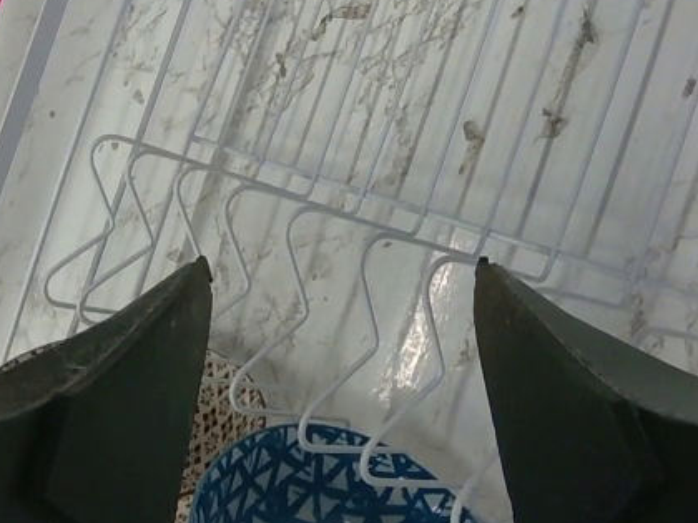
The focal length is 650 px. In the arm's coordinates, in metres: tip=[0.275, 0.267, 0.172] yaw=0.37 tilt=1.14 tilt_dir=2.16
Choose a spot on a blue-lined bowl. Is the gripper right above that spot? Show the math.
Blue-lined bowl: at (280, 515)
Going straight down, the gripper lands at: (495, 307)
Gap right in the image ≈ -0.077 m
Gap up in the image ≈ -0.082 m
Image right, in the arm's axes = (cos(yaw), sin(yaw)) = (cos(0.37), sin(0.37)) = (0.932, 0.362)
Image up, in the arm's axes = (-sin(yaw), cos(yaw)) = (-0.362, 0.932)
Move = gap right * image right + gap up * image up = -0.077 * (0.932, 0.362) + (-0.082) * (-0.362, 0.932) = (-0.042, -0.104) m
Target = tip + move = (0.275, 0.267) + (-0.042, -0.104) = (0.233, 0.163) m
Length of the move = sqrt((-0.042)^2 + (-0.104)^2) = 0.112 m
Lined up (within 0.02 m)? 0.112 >= 0.02, so no
